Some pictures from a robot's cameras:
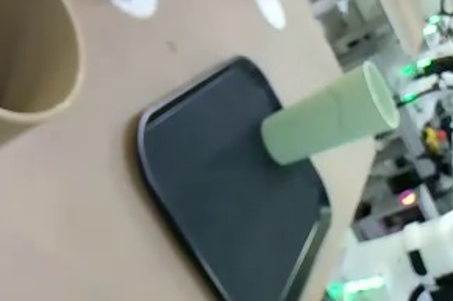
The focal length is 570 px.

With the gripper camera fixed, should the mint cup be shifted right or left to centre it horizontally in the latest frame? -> Left.
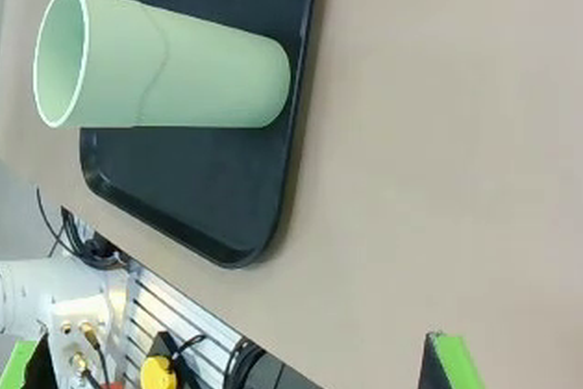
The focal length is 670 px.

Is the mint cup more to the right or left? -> Left.
